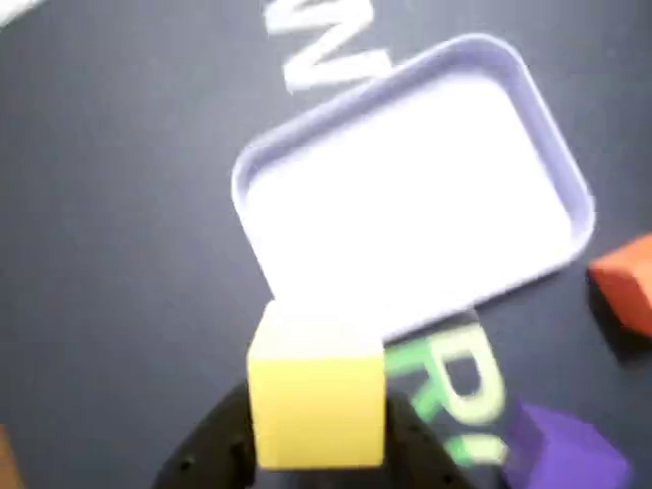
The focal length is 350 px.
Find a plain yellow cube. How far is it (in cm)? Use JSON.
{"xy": [317, 402], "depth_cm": 8.9}
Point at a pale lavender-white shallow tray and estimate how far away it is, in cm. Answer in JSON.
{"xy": [555, 173], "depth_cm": 14.6}
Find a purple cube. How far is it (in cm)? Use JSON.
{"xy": [565, 452], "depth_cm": 12.1}
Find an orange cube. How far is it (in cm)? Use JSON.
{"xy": [627, 280], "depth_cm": 12.6}
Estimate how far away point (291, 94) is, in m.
0.15
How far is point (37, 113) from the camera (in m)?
0.17
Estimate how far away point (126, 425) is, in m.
0.17
